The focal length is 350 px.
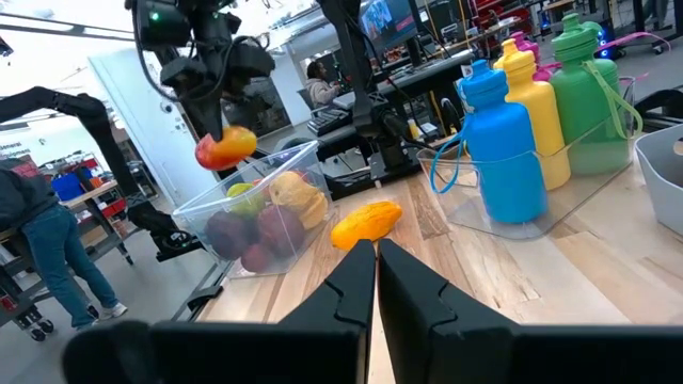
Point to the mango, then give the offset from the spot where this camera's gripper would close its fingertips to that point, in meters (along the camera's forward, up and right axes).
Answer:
[225, 147], offset (0.398, 0.087, -0.182)

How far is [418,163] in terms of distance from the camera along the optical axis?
734 mm

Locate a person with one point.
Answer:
(43, 228)

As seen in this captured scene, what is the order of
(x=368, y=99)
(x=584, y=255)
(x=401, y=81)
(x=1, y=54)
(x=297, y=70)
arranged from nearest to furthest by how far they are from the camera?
(x=584, y=255) → (x=368, y=99) → (x=401, y=81) → (x=1, y=54) → (x=297, y=70)

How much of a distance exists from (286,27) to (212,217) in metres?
5.125

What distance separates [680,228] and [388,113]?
0.496 m

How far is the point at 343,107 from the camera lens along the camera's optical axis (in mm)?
1433

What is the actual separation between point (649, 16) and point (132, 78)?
6158mm

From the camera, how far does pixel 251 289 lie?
21.52 inches

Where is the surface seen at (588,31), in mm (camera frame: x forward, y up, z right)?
(390, 186, 283)

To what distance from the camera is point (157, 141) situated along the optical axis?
13.133ft

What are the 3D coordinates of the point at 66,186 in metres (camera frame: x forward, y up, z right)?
(3.469, 0.081, -2.800)

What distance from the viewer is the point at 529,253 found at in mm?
368

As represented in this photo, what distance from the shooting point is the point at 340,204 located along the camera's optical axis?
74.7cm

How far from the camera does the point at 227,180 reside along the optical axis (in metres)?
0.692

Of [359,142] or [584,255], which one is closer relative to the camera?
[584,255]

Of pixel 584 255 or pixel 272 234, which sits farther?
pixel 272 234

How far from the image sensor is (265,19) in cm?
486.4

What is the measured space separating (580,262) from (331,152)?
930 millimetres
